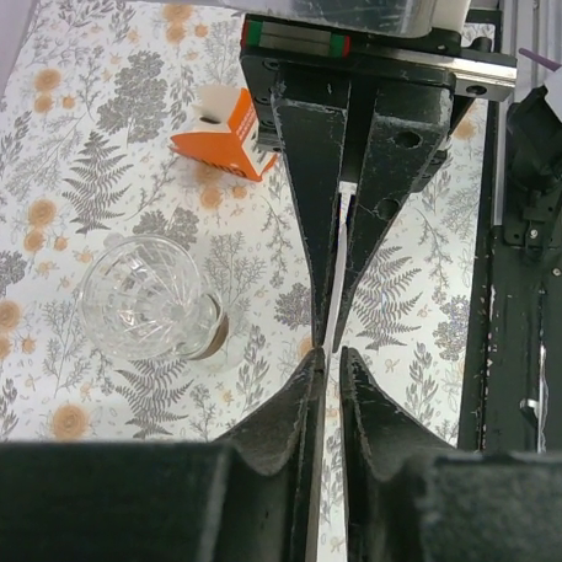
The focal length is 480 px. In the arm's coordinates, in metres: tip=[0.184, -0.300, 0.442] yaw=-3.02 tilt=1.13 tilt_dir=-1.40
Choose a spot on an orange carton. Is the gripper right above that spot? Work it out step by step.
Orange carton: pixel (224, 138)
Spot straight below the gripper: (375, 409)
Gap right in the image ≈ -0.156 m
Gap up in the image ≈ 0.290 m
Image right, in the arm's axes = (cos(yaw), sin(yaw)) = (cos(-3.02), sin(-3.02)) = (-0.993, -0.121)
Image up, in the arm's axes = (-sin(yaw), cos(yaw)) = (0.121, -0.993)
Move = gap right · image right + gap up · image up = -0.156 · (-0.993, -0.121) + 0.290 · (0.121, -0.993) = (0.190, -0.269) m
Target = tip + move = (0.184, -0.300) + (0.190, -0.269) = (0.374, -0.569) m
Length of the move = √(0.190² + (-0.269)²) = 0.329 m
Lined up (within 0.02 m)? 0.329 ≥ 0.02, so no
